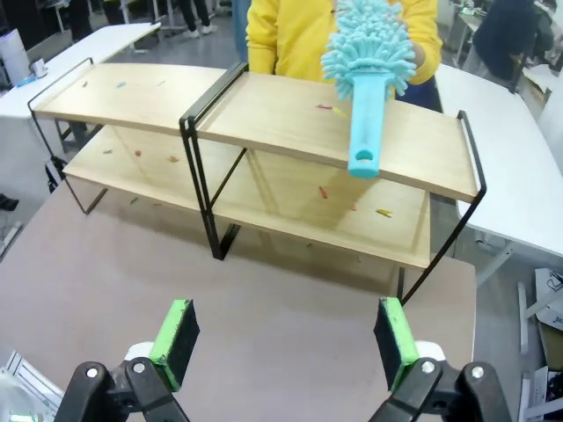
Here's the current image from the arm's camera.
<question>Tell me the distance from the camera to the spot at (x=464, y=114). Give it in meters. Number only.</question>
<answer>0.453</answer>
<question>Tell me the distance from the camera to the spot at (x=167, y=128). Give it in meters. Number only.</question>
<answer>0.429</answer>
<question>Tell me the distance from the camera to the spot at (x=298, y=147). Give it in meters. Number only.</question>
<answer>0.399</answer>
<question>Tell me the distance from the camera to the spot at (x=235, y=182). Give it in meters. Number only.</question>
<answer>0.606</answer>
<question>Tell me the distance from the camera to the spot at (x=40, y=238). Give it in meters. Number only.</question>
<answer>0.695</answer>
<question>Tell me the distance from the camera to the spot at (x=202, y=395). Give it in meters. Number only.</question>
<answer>0.505</answer>
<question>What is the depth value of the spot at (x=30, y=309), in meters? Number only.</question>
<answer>0.571</answer>
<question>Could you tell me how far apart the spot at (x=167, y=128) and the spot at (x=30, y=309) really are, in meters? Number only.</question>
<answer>0.579</answer>
